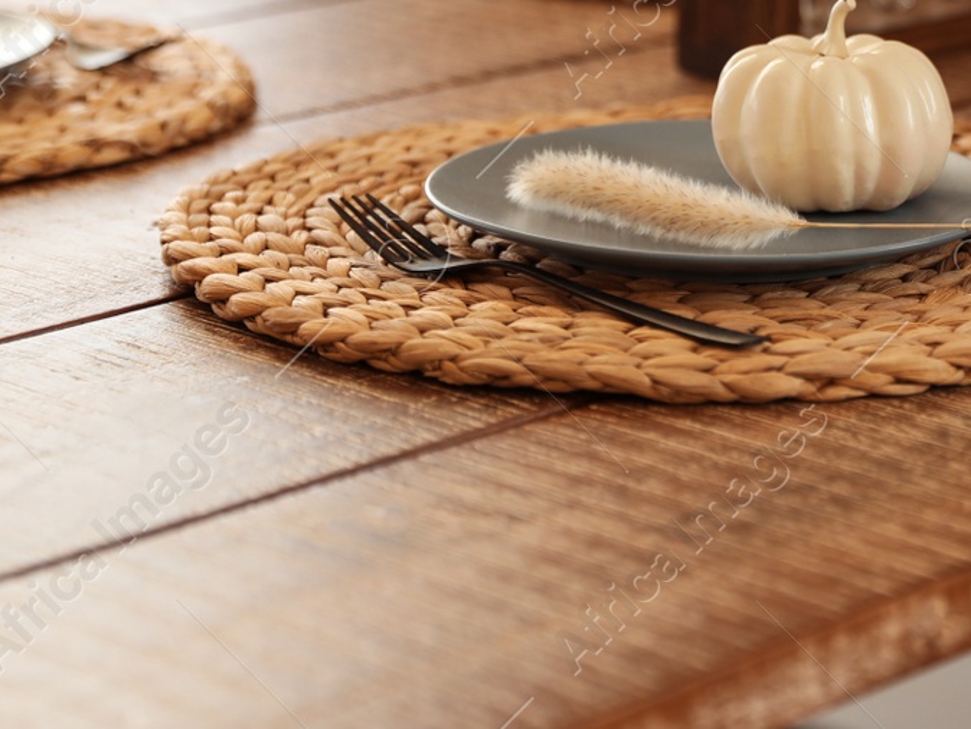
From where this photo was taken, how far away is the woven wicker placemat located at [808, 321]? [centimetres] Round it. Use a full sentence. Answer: In camera coordinates, the woven wicker placemat located at [808, 321] has a depth of 134 centimetres.
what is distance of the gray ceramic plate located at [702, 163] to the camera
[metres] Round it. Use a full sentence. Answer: The depth of the gray ceramic plate located at [702, 163] is 1.47 metres.
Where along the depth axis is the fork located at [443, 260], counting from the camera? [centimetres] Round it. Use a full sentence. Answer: From the viewpoint of this photo, the fork located at [443, 260] is 140 centimetres away.
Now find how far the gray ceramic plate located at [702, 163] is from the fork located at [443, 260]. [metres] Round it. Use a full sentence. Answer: The direct distance between the fork located at [443, 260] and the gray ceramic plate located at [702, 163] works out to 0.12 metres.
